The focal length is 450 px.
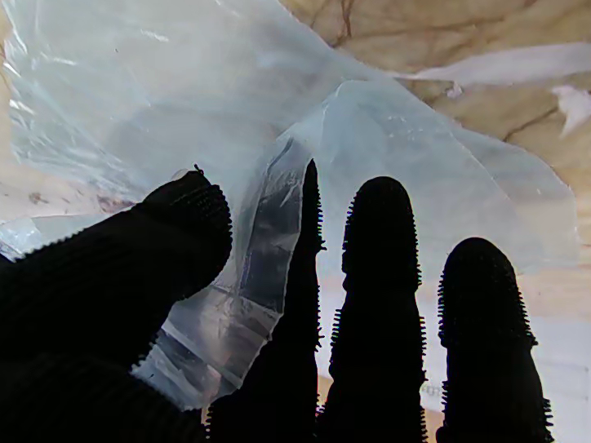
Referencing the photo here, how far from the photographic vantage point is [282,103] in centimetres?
13.6

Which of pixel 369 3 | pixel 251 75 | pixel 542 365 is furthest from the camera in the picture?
pixel 542 365

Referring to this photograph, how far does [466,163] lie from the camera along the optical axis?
15.5 centimetres

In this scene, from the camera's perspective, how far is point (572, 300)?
0.345 m

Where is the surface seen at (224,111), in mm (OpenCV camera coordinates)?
(-24, -36, 146)

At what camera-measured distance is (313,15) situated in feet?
0.344

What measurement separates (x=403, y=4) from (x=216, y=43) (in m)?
0.051

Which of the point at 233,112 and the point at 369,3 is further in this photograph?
the point at 233,112

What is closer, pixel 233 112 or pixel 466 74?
pixel 466 74

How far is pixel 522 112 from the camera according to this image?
0.126 metres

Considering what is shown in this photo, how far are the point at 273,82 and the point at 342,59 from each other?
0.86 inches

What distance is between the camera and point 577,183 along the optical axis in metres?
0.160

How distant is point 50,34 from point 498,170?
156mm

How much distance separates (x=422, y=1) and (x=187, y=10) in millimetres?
57

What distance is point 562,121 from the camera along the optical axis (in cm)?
12.6

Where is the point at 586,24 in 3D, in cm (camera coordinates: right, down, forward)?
(5.8, -3.9, 9.2)

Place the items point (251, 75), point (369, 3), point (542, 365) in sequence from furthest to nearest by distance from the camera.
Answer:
point (542, 365), point (251, 75), point (369, 3)

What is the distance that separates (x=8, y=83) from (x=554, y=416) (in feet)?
1.650

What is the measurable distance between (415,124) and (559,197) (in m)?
0.074

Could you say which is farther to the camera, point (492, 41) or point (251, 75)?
point (251, 75)

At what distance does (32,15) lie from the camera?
128 mm

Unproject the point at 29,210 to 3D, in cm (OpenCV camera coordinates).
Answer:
(-36.1, -1.6, 58.1)

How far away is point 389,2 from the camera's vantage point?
9.7cm
